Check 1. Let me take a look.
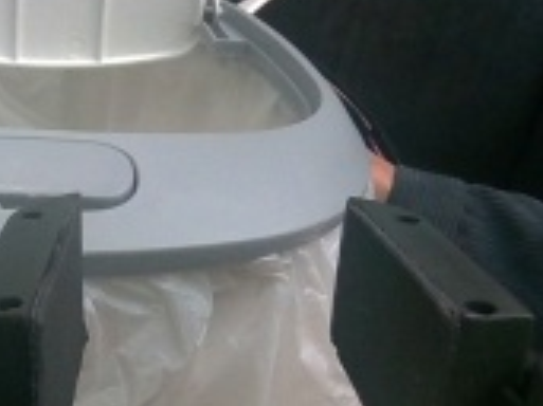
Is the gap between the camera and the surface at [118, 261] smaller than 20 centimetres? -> yes
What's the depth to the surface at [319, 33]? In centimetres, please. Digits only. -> 140.7
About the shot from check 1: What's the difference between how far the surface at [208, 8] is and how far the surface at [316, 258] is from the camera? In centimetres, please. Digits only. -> 11.8
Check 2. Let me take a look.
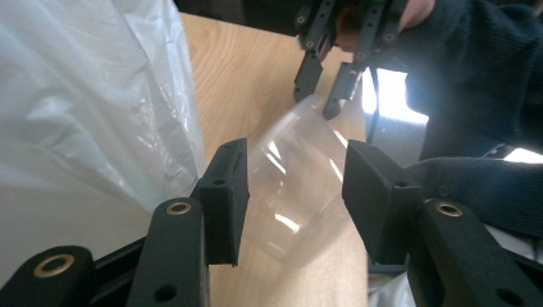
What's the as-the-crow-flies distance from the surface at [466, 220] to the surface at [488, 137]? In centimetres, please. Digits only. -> 33.9
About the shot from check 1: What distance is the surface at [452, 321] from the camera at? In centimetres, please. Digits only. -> 7.8
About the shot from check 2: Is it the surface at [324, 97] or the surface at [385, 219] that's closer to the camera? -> surface at [385, 219]
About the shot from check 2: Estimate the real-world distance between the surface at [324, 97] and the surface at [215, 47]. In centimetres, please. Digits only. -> 18.1
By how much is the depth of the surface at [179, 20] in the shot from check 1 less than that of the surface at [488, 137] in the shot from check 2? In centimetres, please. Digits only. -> 5.4
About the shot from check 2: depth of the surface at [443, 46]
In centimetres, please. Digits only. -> 28.0
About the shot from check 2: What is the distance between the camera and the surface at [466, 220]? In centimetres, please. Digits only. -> 6.3
